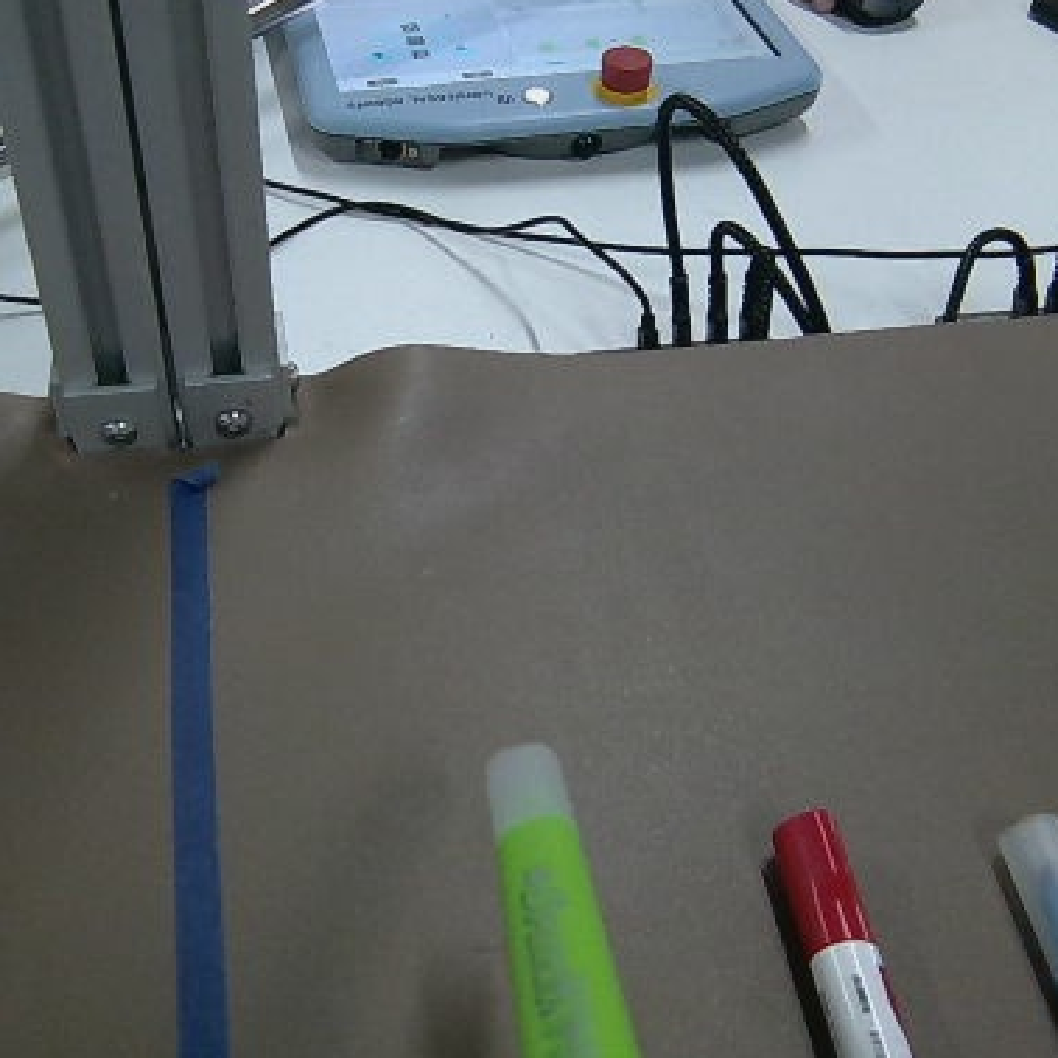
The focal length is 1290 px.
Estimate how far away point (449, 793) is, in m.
0.31
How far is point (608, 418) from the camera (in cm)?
41.3
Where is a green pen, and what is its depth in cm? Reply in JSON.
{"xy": [580, 1051], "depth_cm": 17.6}
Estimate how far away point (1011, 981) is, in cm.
28.4
